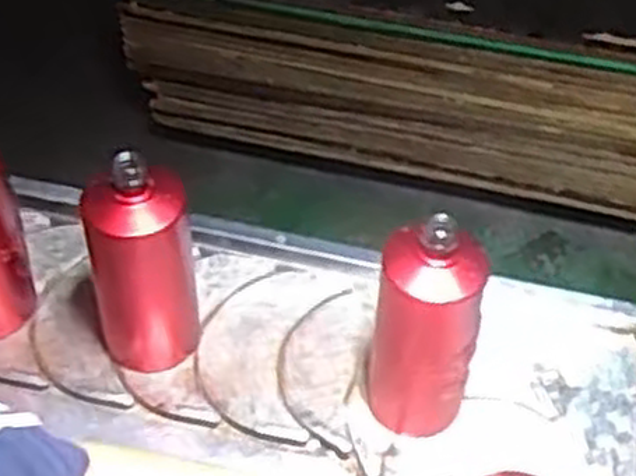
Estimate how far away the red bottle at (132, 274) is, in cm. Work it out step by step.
Opposite edges: (123, 148), (162, 372)
True size ≈ 19.2 cm
Size in pixels = √((162 − 123)² + (372 − 148)²) = 227 px
Focal length ≈ 1020 px
Distance = focal length × true size / size in pixels = 1020 × 19.2 / 227 = 86.3 cm
